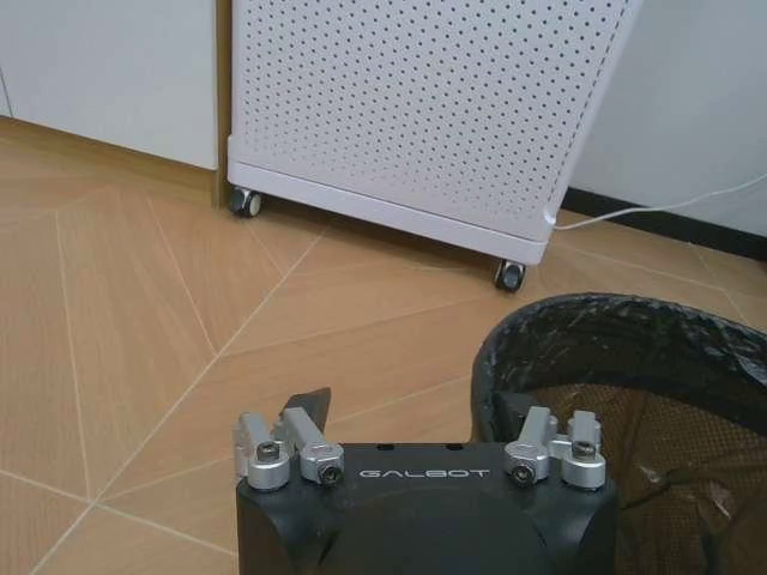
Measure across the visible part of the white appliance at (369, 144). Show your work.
True size ≈ 53.9 cm
Opposite edges: (229, 144), (583, 144)
Size in the image = 583 - 229 = 354 px
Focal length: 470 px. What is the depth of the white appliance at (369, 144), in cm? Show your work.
Depth = focal length * true size / size in the image = 470 * 53.9 / 354 = 71.6 cm
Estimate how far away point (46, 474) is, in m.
0.390
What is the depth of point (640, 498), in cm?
34.3
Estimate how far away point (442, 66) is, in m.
0.633
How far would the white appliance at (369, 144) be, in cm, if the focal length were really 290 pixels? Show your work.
Depth = focal length * true size / size in the image = 290 * 53.9 / 354 = 44.2 cm
